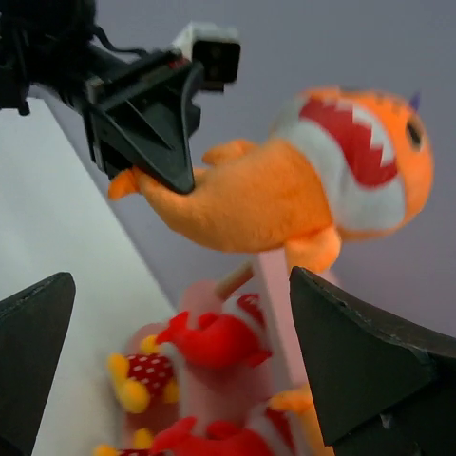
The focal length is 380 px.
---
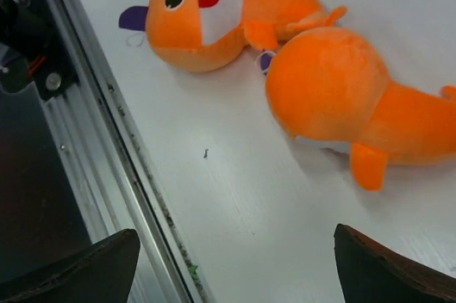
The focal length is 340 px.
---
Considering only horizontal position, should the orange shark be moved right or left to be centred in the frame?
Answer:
left
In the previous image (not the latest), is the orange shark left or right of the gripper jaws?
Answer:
right
